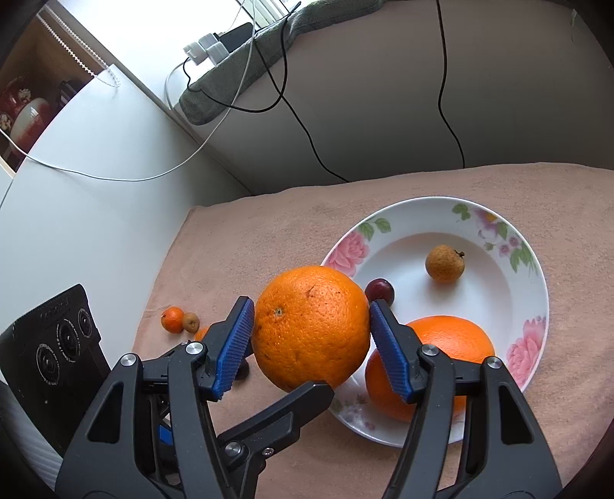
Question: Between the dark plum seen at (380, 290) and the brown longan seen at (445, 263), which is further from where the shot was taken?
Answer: dark plum

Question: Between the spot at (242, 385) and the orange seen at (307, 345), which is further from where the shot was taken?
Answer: spot at (242, 385)

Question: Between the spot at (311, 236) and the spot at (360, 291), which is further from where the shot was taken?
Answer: spot at (311, 236)

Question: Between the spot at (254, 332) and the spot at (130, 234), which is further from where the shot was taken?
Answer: spot at (130, 234)

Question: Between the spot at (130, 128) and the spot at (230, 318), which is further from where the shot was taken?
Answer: spot at (130, 128)

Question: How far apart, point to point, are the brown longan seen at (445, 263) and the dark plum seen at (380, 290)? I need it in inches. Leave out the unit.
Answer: 2.0

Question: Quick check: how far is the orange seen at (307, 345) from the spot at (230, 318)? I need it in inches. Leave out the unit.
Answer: 1.4

